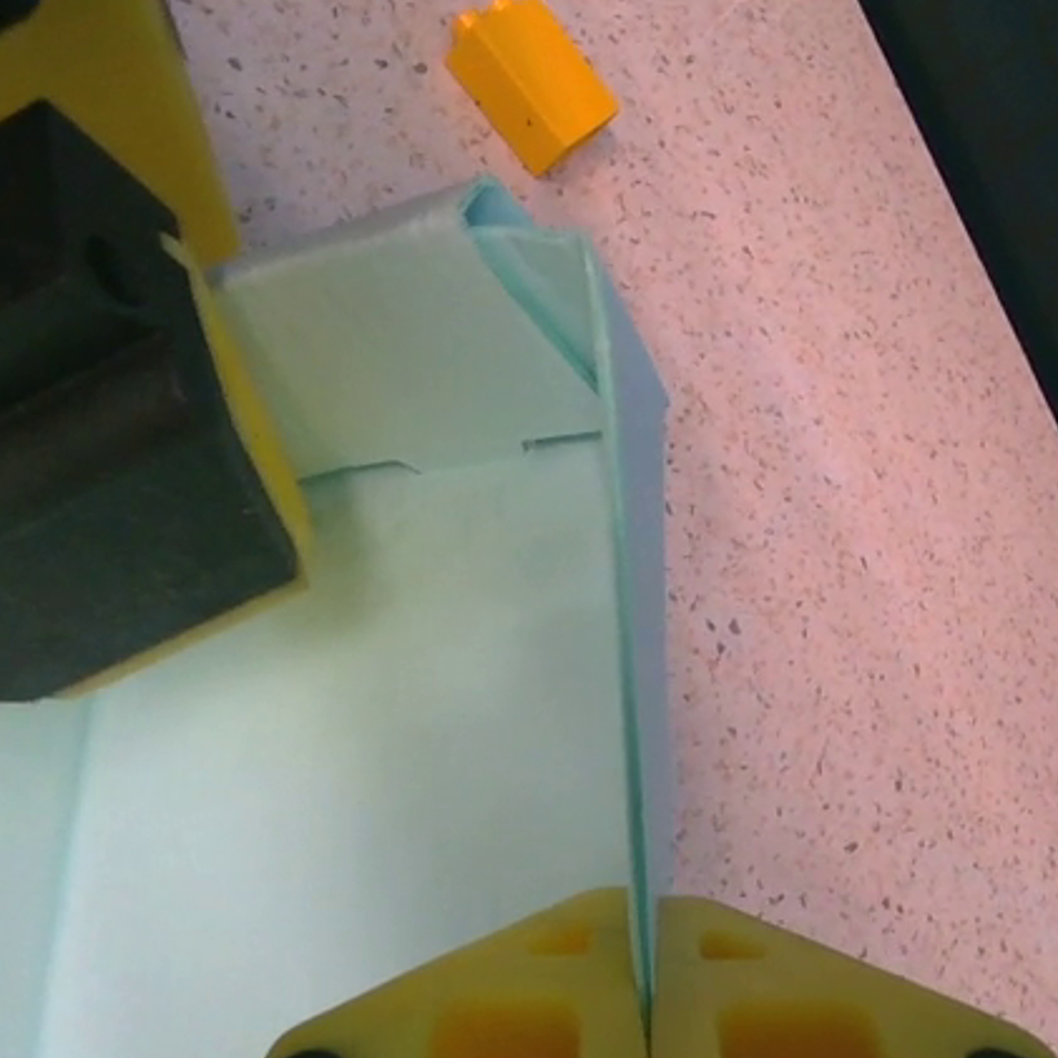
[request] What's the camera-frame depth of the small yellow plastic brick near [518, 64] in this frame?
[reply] ~25.8 cm
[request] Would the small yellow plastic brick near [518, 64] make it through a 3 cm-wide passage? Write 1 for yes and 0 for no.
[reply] 0
